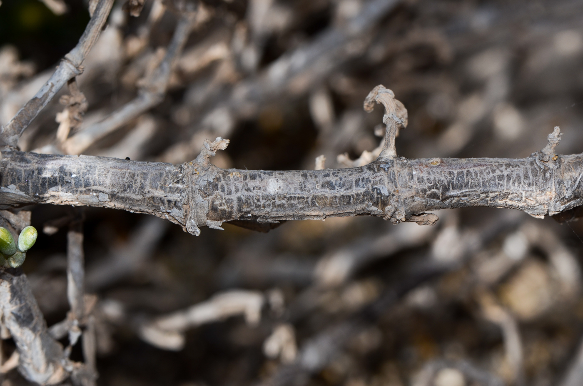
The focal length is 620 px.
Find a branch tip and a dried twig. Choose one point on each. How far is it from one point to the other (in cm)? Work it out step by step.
Branch tip: pixel (389, 118), depth ≈ 8.1 cm
Dried twig: pixel (144, 95), depth ≈ 10.8 cm
Difference across the image ≈ 3.9 cm
Depth difference = 10.8 - 8.1 = 2.7 cm
Total distance = sqrt(difference across the image^2 + depth difference^2) = sqrt(3.9^2 + 2.7^2) = 4.7 cm
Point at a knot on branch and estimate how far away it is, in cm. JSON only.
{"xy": [193, 191], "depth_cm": 7.6}
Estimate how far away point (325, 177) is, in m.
0.08
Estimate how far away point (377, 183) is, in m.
0.08
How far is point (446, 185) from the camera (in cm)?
7.7
